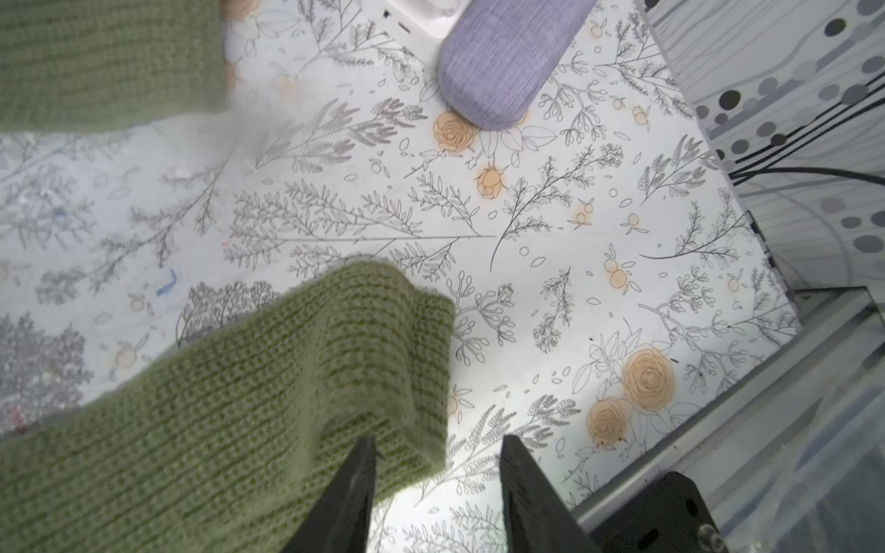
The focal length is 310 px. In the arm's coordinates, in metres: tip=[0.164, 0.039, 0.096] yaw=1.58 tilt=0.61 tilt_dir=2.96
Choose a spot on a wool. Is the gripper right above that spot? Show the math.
Wool: pixel (198, 459)
Going straight down, the gripper lands at: (419, 389)
Offset right in the picture ~ -0.110 m
Offset up in the picture ~ -0.026 m
Picture right, in the arm's axes = (cos(yaw), sin(yaw)) = (cos(1.58), sin(1.58)) = (-0.009, 1.000)
Picture up, in the arm's axes = (-sin(yaw), cos(yaw)) = (-1.000, -0.009)
Move = offset right * picture right + offset up * picture up = -0.110 * (-0.009, 1.000) + (-0.026) * (-1.000, -0.009) = (0.027, -0.110) m
Goal = tip + move = (0.164, 0.039) + (0.027, -0.110) = (0.191, -0.071) m
Length of the move = sqrt(0.027**2 + (-0.110)**2) = 0.113 m
Lined up (within 0.02 m)? 0.113 >= 0.02, so no
